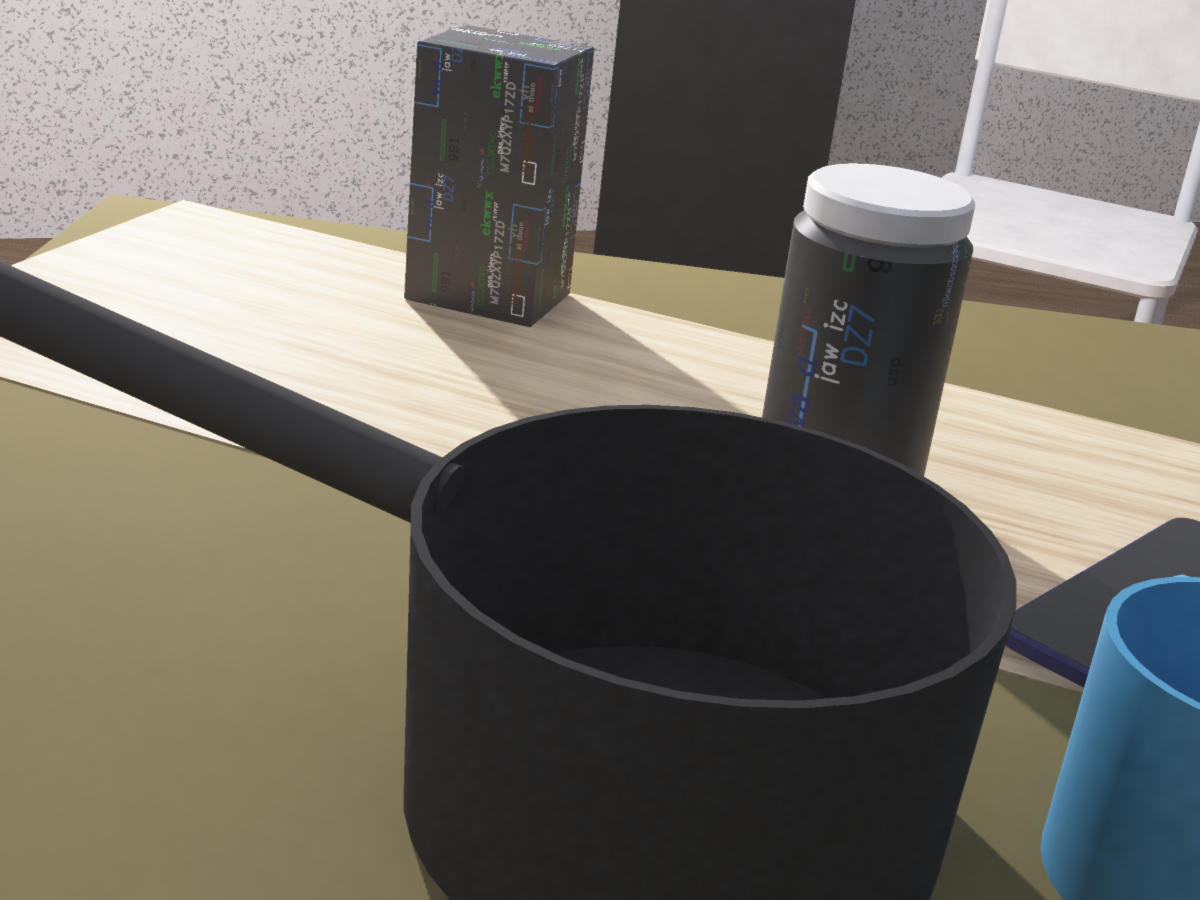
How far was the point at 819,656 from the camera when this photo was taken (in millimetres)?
527

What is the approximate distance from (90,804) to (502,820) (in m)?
0.13

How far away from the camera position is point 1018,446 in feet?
2.45

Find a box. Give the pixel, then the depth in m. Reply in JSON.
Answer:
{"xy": [496, 172], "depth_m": 0.791}

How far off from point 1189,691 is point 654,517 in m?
0.18

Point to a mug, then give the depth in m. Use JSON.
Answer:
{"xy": [1134, 756], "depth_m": 0.422}

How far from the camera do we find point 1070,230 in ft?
8.23

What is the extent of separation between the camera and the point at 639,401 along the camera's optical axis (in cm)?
74.7

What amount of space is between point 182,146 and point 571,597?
9.903 feet

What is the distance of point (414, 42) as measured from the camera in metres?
3.40

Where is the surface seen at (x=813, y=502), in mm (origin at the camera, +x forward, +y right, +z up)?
(511, 71, -17)

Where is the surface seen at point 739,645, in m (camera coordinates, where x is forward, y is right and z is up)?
(0.542, 0.049, -0.069)

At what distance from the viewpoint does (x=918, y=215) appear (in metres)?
0.59

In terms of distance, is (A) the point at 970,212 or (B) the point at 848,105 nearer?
(A) the point at 970,212

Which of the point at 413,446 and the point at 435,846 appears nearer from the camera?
the point at 435,846

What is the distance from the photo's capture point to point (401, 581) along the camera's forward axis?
577mm

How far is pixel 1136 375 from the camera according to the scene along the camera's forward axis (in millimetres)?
852

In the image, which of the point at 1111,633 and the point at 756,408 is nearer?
the point at 1111,633

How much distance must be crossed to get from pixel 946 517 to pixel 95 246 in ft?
1.86
